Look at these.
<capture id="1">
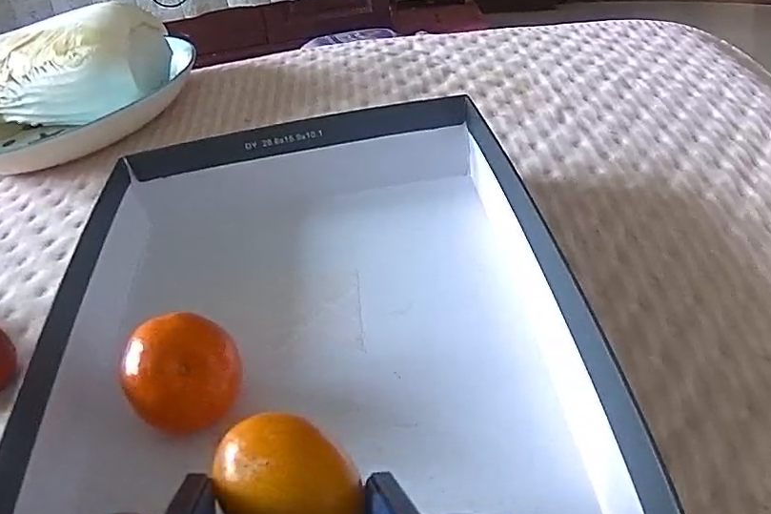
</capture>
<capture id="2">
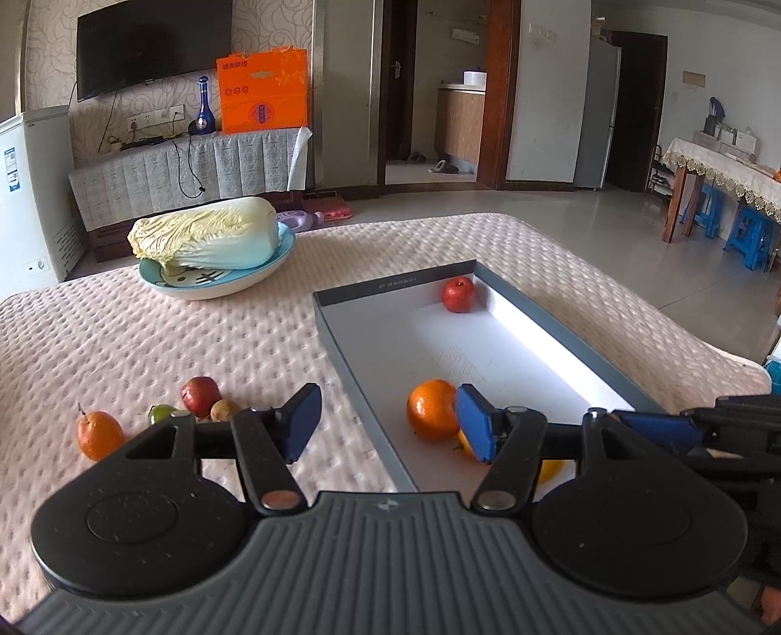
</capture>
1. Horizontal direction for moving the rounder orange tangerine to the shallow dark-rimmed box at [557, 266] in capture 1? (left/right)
Right
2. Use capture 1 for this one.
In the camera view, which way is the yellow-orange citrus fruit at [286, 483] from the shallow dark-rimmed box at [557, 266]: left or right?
Left
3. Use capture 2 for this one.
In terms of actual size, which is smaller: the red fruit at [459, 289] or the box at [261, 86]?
The red fruit
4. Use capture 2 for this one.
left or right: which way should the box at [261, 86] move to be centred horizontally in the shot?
Right
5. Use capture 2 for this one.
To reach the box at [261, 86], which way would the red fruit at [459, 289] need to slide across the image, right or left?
Left
